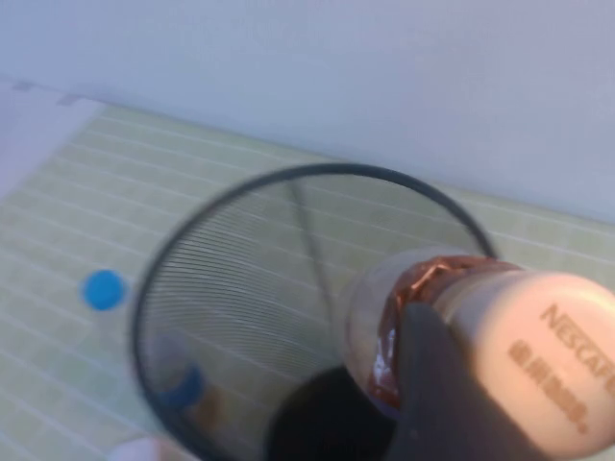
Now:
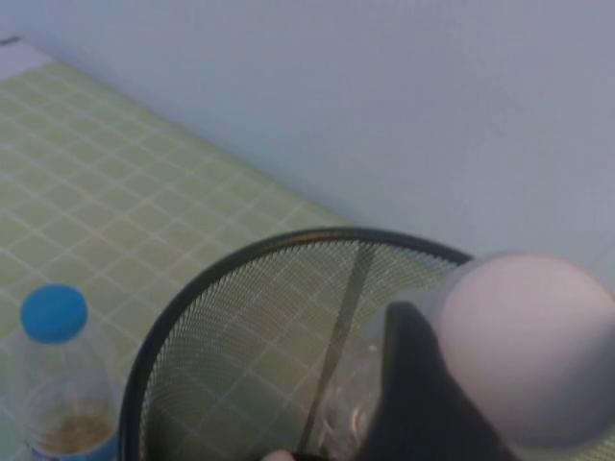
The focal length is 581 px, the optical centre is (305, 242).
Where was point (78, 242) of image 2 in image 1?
[150, 244]
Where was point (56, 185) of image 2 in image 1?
[126, 205]
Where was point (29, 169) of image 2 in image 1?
[105, 198]
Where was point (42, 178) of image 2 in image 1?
[115, 202]
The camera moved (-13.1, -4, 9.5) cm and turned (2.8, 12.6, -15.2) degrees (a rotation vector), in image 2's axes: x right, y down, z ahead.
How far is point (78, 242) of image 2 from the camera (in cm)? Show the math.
Same point in image 1: (150, 244)
Lens distortion: small
Corrected for the turn = (150, 244) rotated by (-2.8, -12.6, 15.2) degrees = (5, 211)
Parallax in x = 5 − 78 = -73 px
Pixels from centre = 5 − 305 = -300 px
Depth = (focal length × move right − pixels from centre × move ahead) ÷ parallax = (581 × (-13.1) − (-300) × 9.5) ÷ (-73) = (-7611.1 − (-2850)) ÷ (-73) = -4761.1 ÷ (-73) = 65.2 cm
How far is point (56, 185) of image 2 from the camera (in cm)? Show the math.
Same point in image 1: (126, 205)
Lens distortion: small
Corrected for the turn = (126, 205) rotated by (-2.8, -12.6, 15.2) degrees = (-10, 163)
Parallax in x = -10 − 56 = -66 px
Pixels from centre = -10 − 305 = -315 px
Depth = (focal length × move right − pixels from centre × move ahead) ÷ parallax = (581 × (-13.1) − (-315) × 9.5) ÷ (-66) = (-7611.1 − (-2992.5)) ÷ (-66) = -4618.6 ÷ (-66) = 70.0 cm
